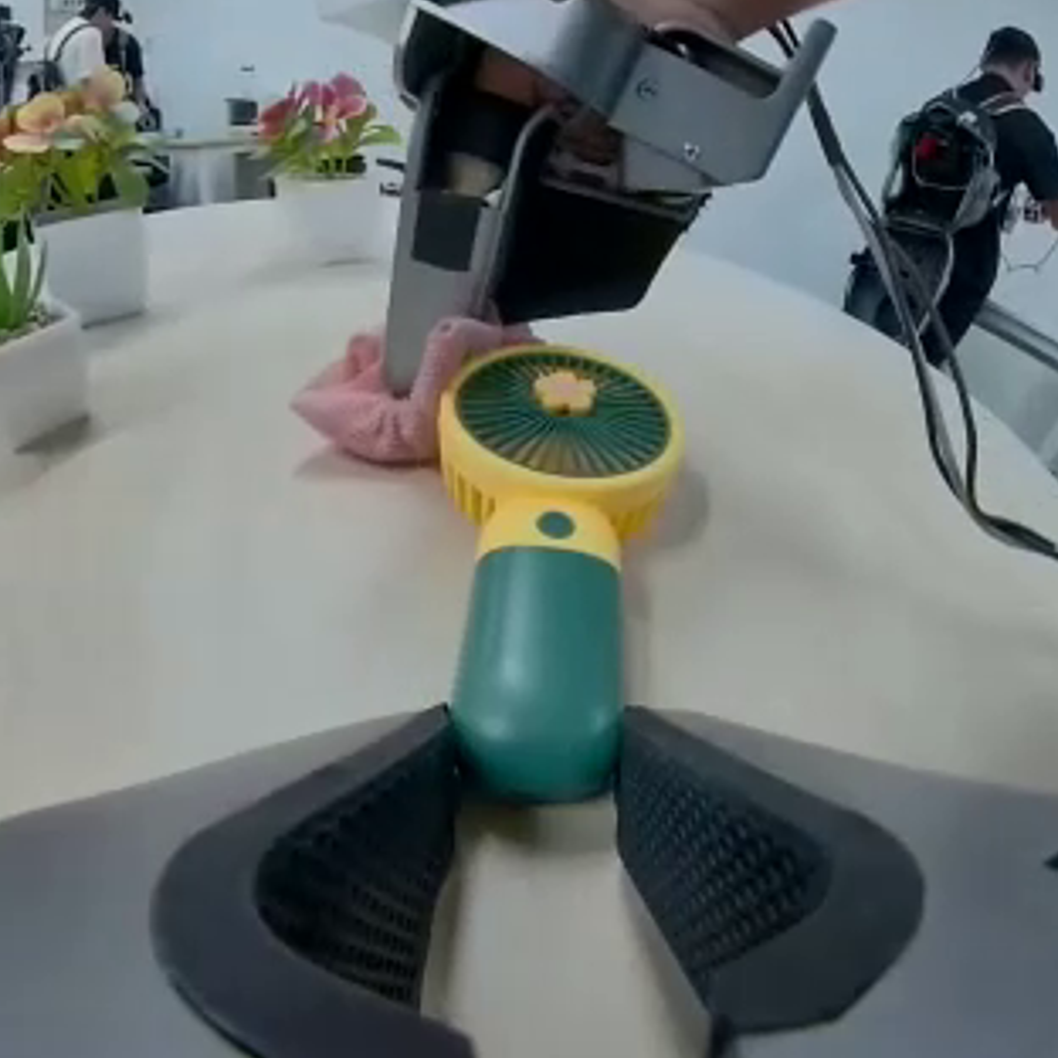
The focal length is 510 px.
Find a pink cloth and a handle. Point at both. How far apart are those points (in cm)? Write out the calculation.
Pink cloth: pixel (350, 408), depth ≈ 18.0 cm
Handle: pixel (540, 703), depth ≈ 9.7 cm
Offset in the image plane ≈ 9.5 cm
Depth offset = 18.0 − 9.7 = 8.3 cm
Distance = √(offset in the image plane² + depth offset²) = √(9.5² + 8.3²) = 12.6 cm
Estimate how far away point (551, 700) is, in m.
0.10
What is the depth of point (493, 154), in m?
0.14
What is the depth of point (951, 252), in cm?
117.3
